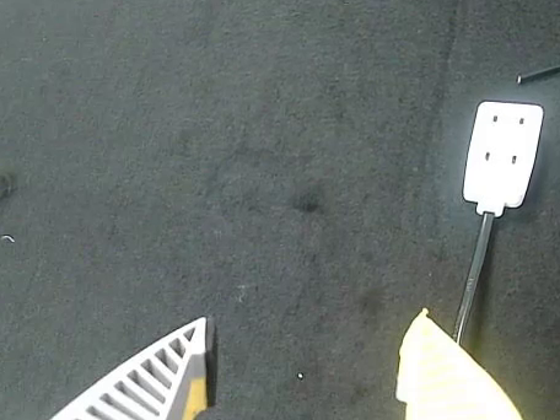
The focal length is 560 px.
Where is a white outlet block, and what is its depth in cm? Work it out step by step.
Pixel: (505, 134)
Edge pixels: (490, 212), (511, 104)
Size in pixels = sqrt((511 - 490)**2 + (212 - 104)**2) = 110 px
Real size ~ 5.5 cm
Depth = focal length * real size / size in pixels = 560 * 5.5 / 110 = 28.0 cm
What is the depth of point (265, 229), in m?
0.32
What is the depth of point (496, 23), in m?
0.32
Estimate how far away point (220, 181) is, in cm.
33.6
